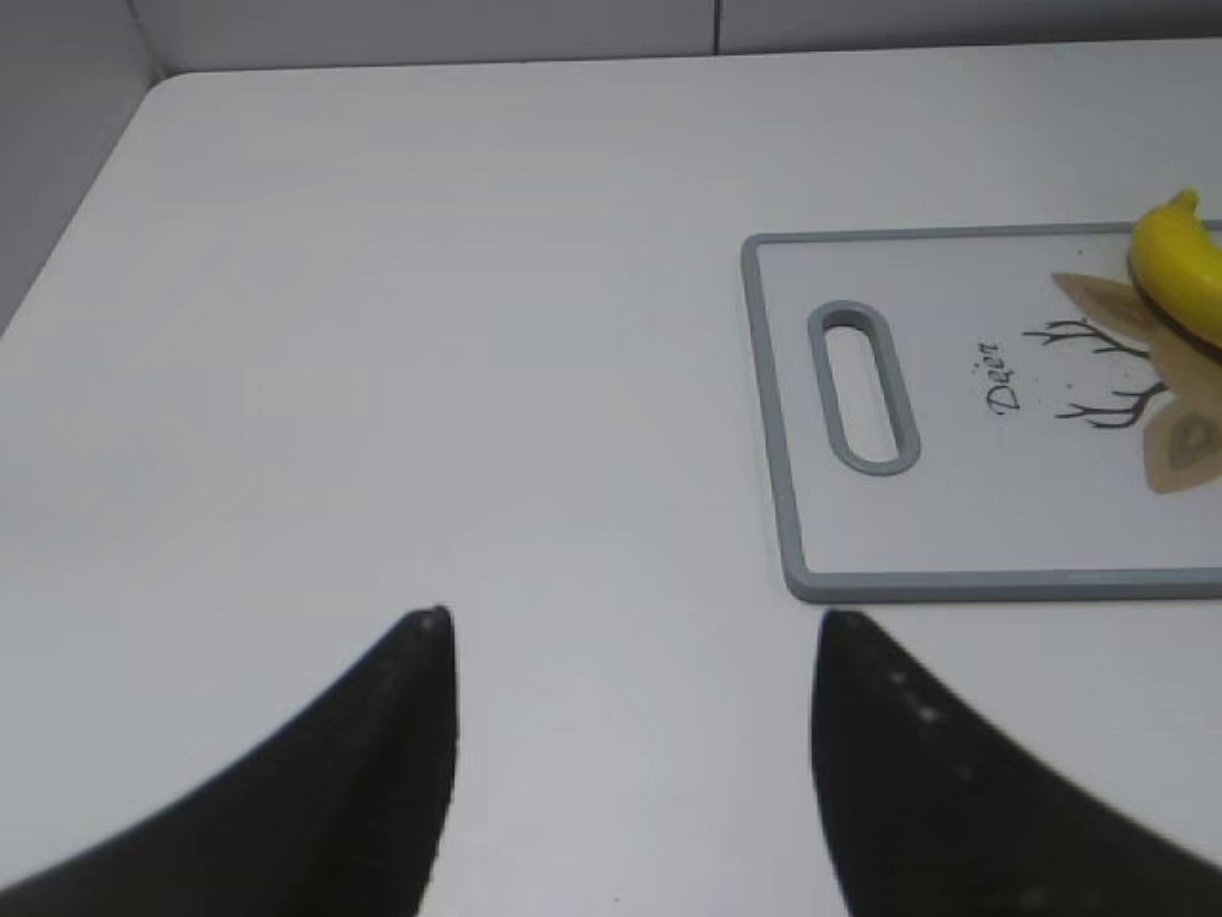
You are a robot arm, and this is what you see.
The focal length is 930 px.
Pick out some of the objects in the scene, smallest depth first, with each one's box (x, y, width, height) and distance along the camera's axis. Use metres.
white cutting board: [743, 225, 479, 377], 0.418 m
yellow banana: [1130, 189, 92, 159], 0.451 m

